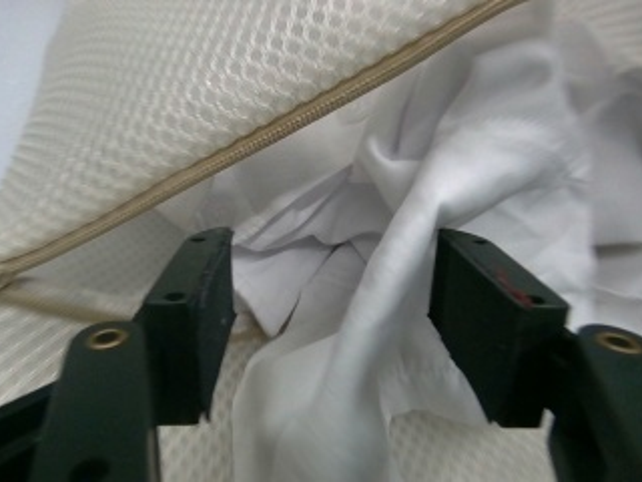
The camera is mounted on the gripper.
camera-nearest of the point at (47, 294) and the point at (488, 350) = point at (488, 350)
the white cloth at (468, 171) distance from viewpoint (cm) = 9
camera range to the point at (392, 304) (cm) = 9
measured depth of the point at (392, 165) (cm) = 11
depth at the point at (458, 147) (cm) = 9
the point at (319, 107) distance from viewpoint (cm) = 11
camera range to the point at (366, 424) (cm) = 9
